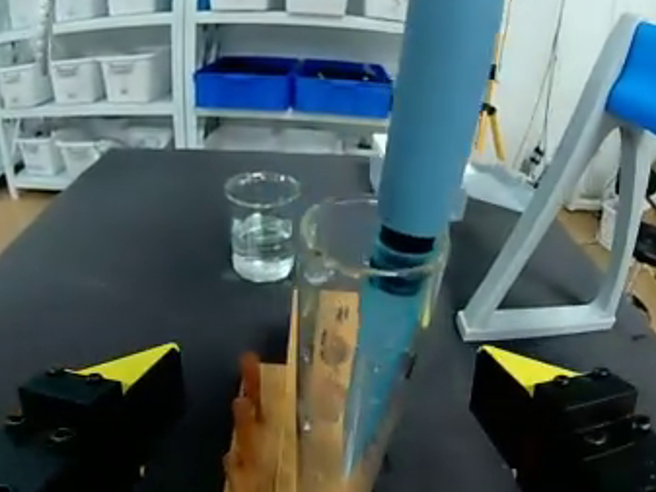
Along the camera's viewing axis, the point at (172,269) is 37.4 cm out.
Measured from the camera, the point at (238,335) is 31.2 cm away.
The depth of the point at (485,220) is 49.1 cm.
The distance from the camera to the point at (28,232) comes out to 39.6 cm.
The distance from the camera to the point at (12,275) is 33.0 cm.
The range from the camera to the point at (240,80) is 155.8 cm.
